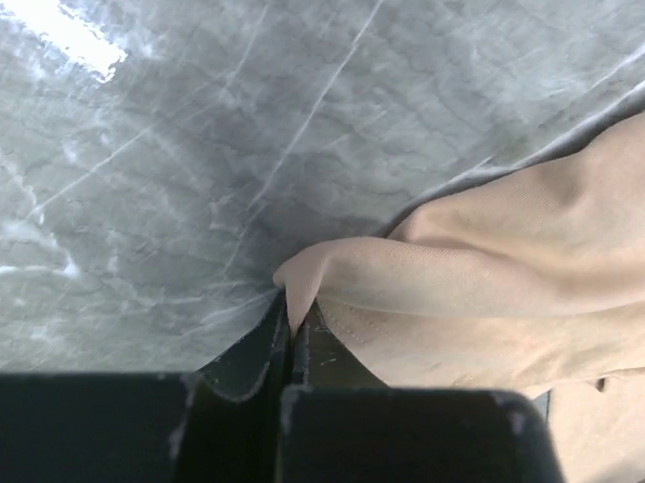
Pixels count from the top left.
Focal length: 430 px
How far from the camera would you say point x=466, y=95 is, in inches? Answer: 4.9 in.
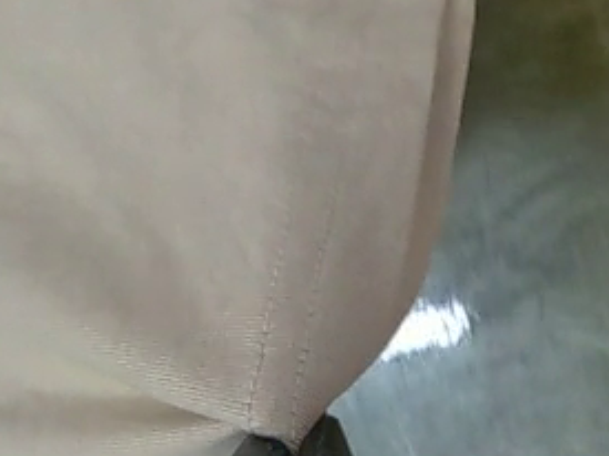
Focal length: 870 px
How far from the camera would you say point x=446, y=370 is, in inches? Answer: 9.9 in.
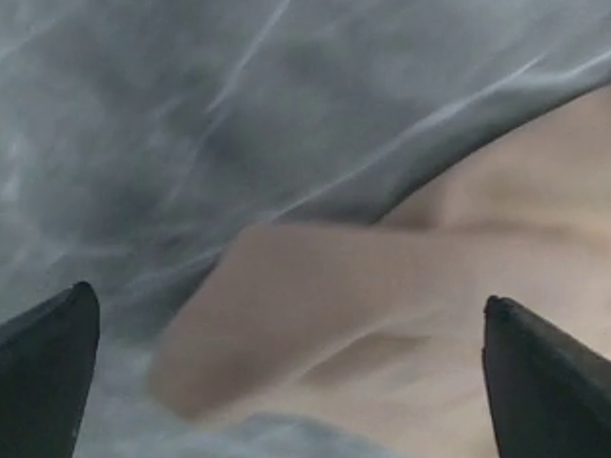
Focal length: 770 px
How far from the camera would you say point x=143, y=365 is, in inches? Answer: 7.9 in.
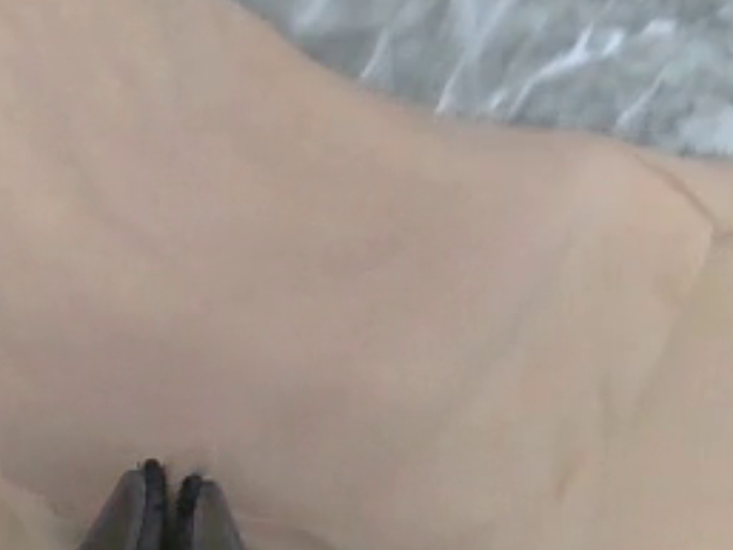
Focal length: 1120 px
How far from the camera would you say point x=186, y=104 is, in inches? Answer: 9.9 in.
